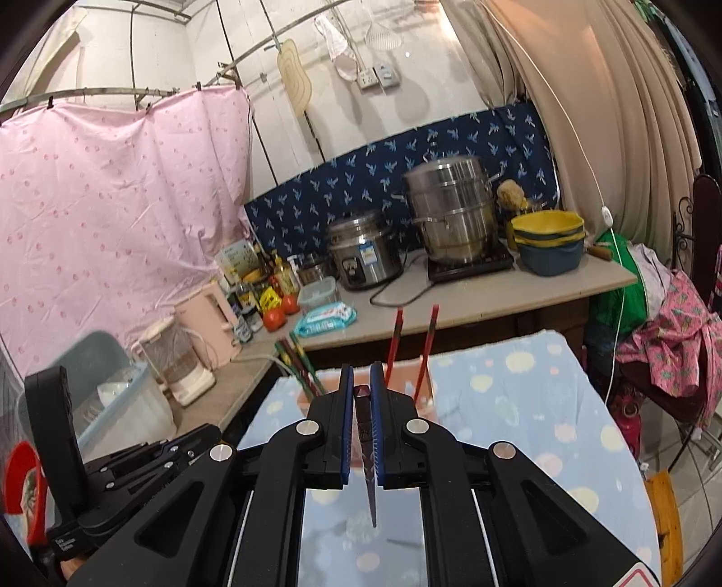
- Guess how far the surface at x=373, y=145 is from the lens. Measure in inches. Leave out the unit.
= 40.6
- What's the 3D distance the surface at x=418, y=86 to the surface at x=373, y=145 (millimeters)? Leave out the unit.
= 383
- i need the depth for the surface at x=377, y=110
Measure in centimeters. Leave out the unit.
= 105.4
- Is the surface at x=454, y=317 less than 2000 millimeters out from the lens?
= Yes
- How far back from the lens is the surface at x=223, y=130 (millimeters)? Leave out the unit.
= 1037
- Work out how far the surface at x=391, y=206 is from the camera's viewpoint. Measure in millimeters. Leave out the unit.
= 1150
